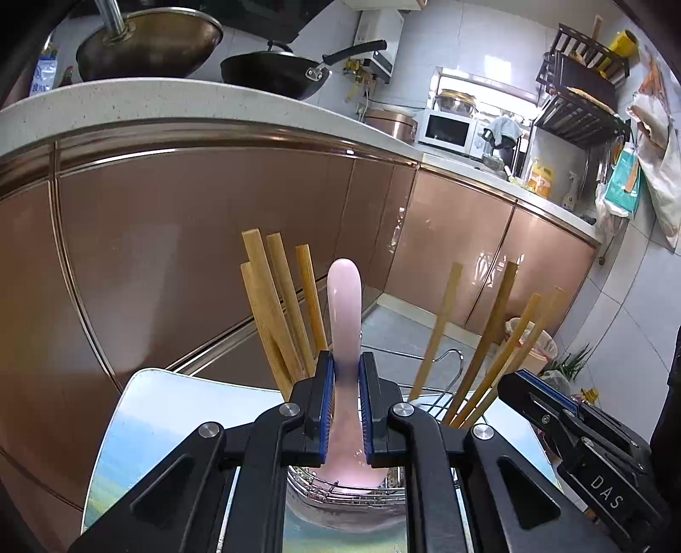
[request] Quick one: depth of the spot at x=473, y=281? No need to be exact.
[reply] 1.07 meters
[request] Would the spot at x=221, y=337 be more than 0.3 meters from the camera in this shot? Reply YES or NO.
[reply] YES
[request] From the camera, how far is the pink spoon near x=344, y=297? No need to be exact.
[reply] 0.10 meters
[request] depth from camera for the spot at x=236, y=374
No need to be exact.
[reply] 0.45 meters
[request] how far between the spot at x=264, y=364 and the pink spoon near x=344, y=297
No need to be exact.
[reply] 0.50 meters
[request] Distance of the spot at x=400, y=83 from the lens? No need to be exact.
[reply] 1.27 meters
